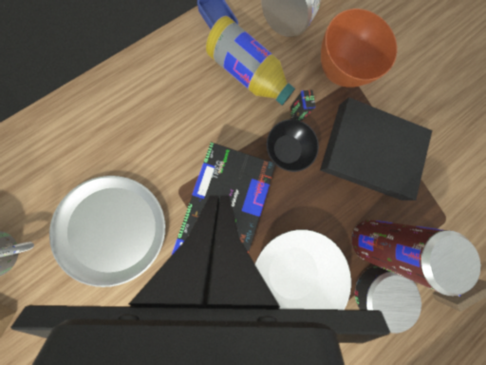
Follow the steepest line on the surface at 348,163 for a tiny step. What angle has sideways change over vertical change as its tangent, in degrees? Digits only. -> 90
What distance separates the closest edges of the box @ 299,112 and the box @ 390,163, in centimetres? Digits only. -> 5.4
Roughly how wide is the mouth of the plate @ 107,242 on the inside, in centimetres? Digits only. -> 15.0
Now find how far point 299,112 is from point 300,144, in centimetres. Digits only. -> 5.1
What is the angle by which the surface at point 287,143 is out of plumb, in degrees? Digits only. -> 90
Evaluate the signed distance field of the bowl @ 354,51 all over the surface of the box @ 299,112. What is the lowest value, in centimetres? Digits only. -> 4.5
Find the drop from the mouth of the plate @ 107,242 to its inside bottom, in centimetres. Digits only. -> 0.9
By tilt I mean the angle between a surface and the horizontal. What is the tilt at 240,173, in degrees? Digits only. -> 0
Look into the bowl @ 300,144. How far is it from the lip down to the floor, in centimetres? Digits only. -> 2.3
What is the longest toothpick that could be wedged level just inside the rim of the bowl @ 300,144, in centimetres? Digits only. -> 7.8
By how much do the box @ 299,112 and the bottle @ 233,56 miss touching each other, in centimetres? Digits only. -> 1.0
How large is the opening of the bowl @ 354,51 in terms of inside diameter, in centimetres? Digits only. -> 10.8
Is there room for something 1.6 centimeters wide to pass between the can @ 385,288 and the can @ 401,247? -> no
